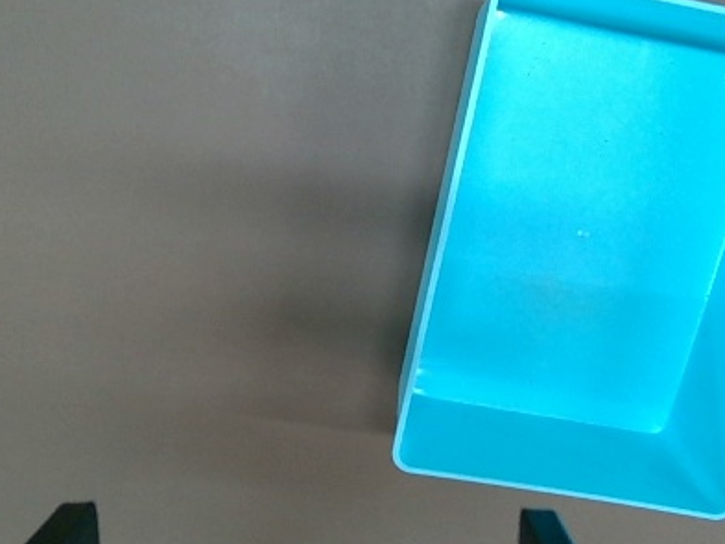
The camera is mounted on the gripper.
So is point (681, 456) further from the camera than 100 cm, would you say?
no

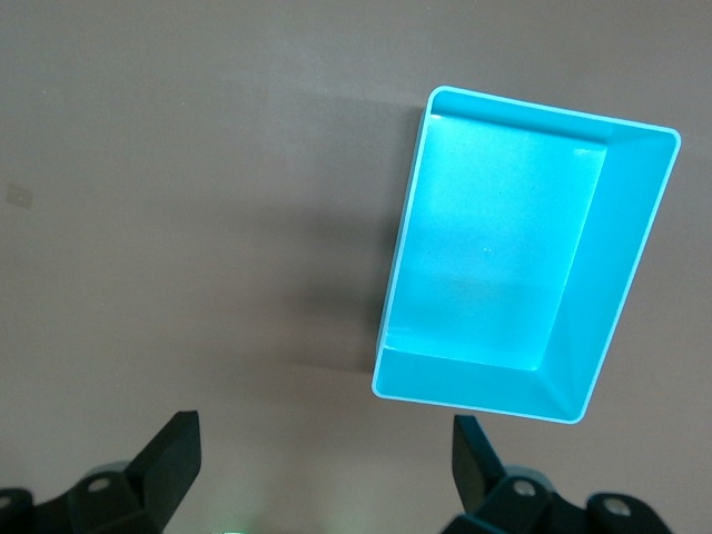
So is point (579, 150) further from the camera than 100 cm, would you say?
no

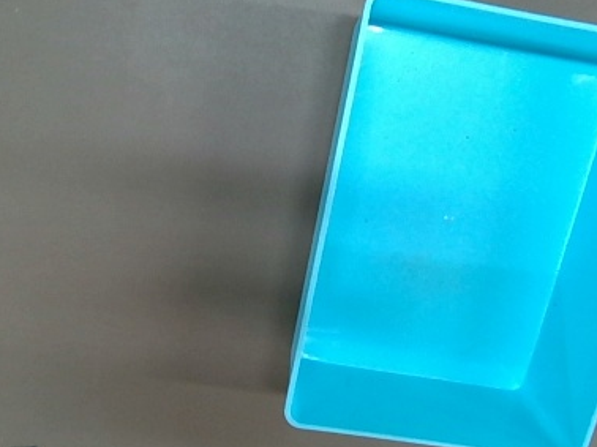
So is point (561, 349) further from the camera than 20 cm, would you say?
yes

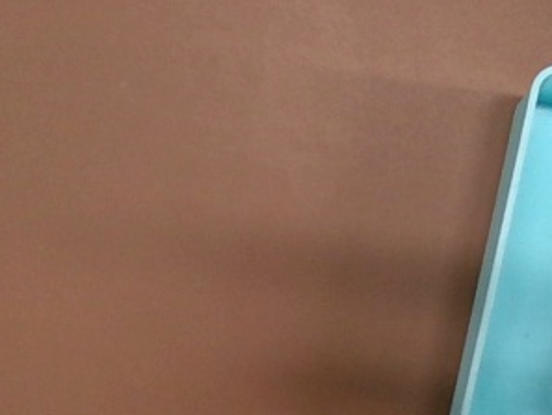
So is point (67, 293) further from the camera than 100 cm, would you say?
no

